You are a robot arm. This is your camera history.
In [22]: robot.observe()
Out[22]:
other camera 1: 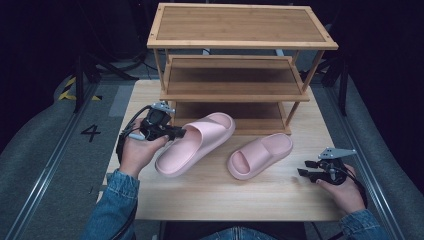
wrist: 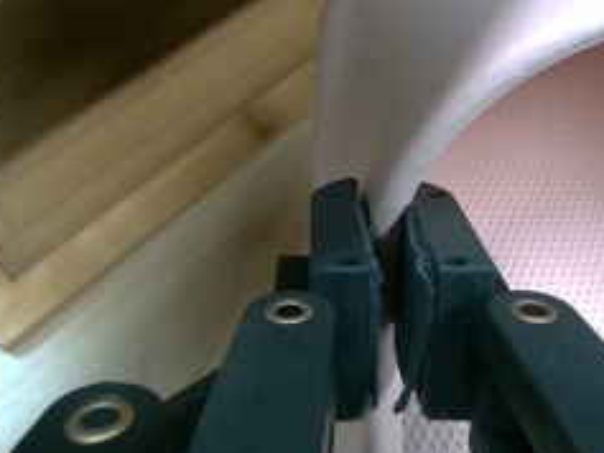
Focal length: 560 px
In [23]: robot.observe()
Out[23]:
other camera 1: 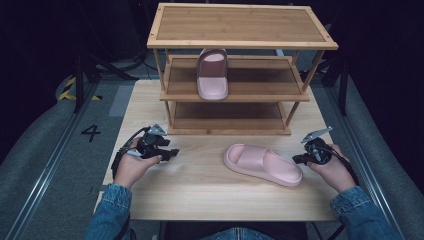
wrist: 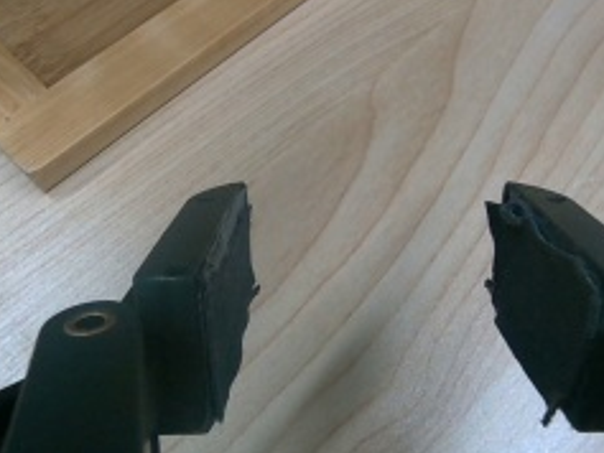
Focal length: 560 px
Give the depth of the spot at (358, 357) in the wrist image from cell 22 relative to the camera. 0.086 m
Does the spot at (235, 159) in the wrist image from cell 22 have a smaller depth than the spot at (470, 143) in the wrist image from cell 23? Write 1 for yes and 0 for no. 0
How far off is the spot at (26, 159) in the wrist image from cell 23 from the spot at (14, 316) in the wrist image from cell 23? 0.042 m
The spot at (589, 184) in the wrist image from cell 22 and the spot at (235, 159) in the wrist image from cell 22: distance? 0.163 m
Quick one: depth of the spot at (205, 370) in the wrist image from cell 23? 0.081 m
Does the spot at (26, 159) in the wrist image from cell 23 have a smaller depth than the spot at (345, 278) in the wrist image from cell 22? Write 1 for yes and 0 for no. 0
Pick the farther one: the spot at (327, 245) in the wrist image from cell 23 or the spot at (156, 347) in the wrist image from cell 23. the spot at (327, 245) in the wrist image from cell 23
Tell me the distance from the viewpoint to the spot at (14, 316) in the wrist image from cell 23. 0.147 m
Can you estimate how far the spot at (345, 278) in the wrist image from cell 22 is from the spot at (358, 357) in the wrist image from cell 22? 0.013 m
